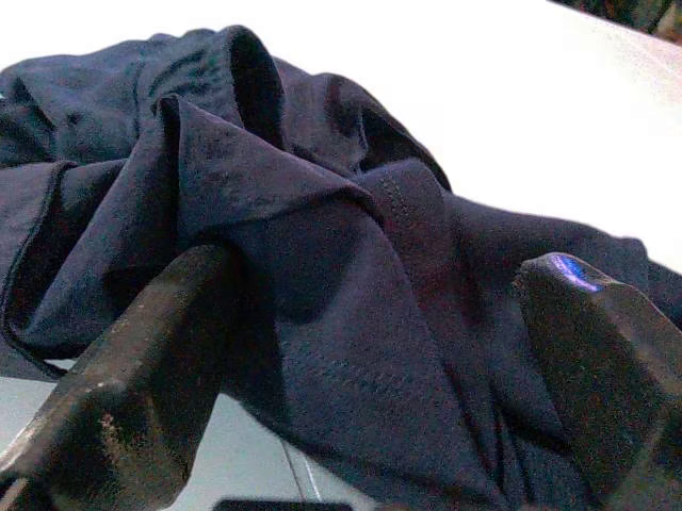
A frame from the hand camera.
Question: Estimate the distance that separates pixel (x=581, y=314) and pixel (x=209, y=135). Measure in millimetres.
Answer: About 83 millimeters

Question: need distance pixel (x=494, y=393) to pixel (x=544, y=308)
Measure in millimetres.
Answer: About 26 millimeters

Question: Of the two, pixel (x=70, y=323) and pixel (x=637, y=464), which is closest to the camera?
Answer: Pixel (x=637, y=464)

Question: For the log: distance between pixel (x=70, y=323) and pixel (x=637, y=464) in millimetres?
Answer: About 104 millimeters

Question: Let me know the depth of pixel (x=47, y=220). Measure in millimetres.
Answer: About 96 millimeters

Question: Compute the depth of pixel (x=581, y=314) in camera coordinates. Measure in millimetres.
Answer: About 77 millimeters

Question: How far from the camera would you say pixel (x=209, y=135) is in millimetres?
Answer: About 95 millimeters

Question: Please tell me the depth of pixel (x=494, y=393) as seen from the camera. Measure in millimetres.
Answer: About 102 millimeters

